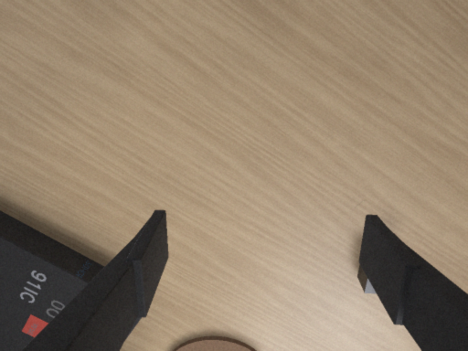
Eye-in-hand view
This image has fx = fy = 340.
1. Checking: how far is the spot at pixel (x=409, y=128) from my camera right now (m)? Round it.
0.21 m.
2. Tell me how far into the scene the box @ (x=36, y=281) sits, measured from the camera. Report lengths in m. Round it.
0.24 m.
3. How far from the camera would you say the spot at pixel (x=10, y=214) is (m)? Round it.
0.25 m.
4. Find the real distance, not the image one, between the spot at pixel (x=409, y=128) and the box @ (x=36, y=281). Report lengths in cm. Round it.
27 cm.
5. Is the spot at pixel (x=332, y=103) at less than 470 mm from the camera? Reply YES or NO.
YES.
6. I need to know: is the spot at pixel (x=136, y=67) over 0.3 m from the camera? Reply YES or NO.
NO.
